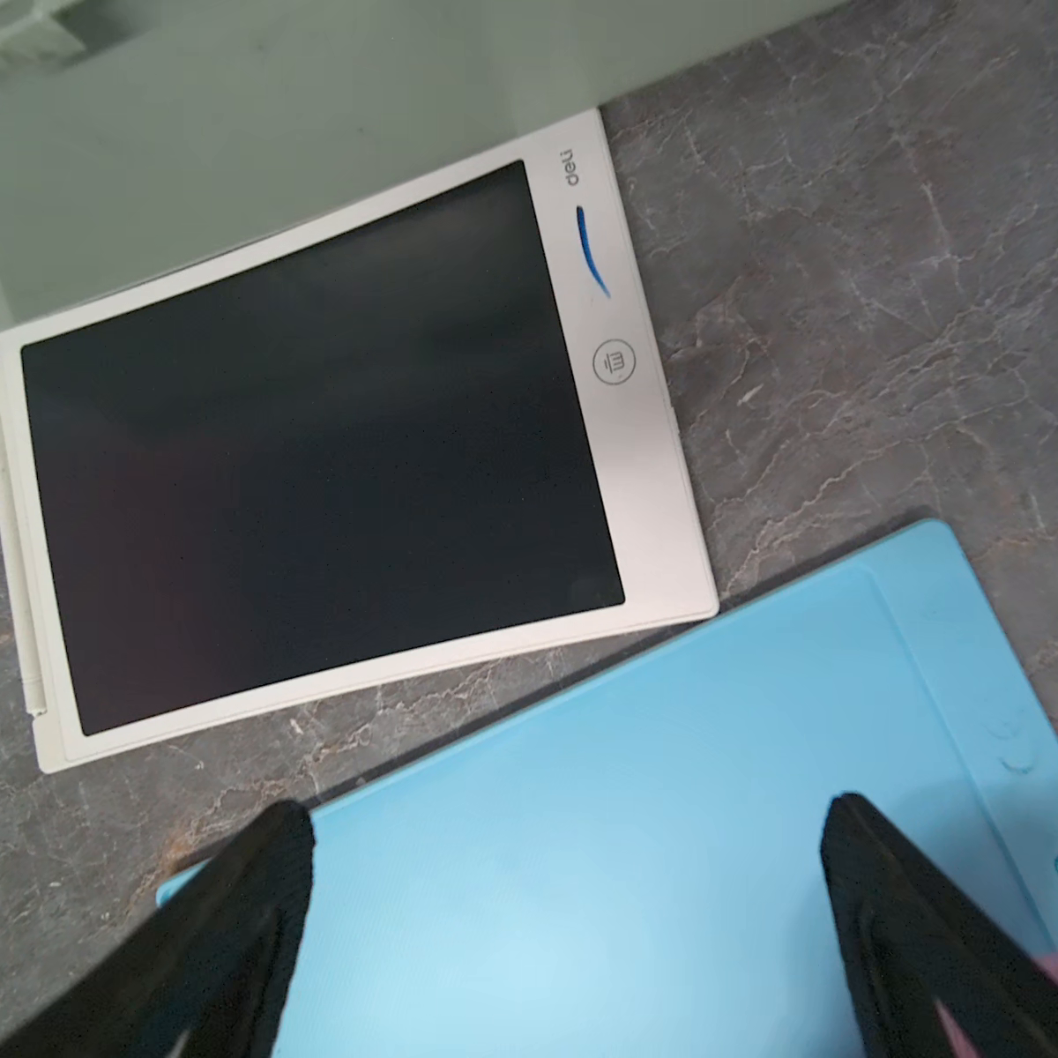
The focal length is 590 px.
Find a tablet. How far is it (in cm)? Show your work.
Location: (319, 448)
Edges: (273, 234), (379, 684)
Apparent size = √((379 − 273)² + (684 − 234)²) = 462 px
Physical size ≈ 15.4 cm
Depth = focal length × physical size / apparent size = 590 × 15.4 / 462 = 19.7 cm
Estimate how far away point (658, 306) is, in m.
0.19
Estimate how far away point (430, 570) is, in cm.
19.8
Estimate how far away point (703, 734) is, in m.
0.18
